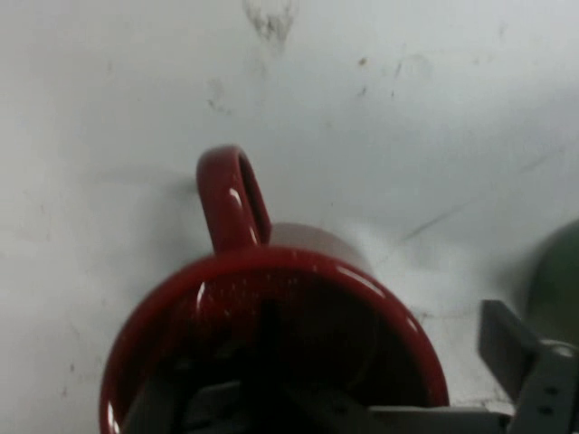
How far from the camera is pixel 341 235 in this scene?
0.238 meters

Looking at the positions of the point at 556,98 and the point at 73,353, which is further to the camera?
the point at 73,353

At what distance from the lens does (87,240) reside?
0.243m

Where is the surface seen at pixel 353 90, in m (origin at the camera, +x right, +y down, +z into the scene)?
(0.026, -0.053, 0.229)

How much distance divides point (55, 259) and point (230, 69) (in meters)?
0.114

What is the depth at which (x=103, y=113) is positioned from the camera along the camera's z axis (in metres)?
0.234

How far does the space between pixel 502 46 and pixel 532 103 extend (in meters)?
0.026

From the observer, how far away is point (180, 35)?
0.228 meters

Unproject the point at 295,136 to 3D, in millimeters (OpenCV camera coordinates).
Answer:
(2, -34, 233)

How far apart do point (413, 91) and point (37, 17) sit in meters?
0.159

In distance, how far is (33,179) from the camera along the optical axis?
239 millimetres

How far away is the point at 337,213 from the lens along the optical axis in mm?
237

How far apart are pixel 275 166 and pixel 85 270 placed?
9.7 cm

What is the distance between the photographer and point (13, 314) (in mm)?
249

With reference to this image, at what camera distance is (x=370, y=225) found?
0.237m
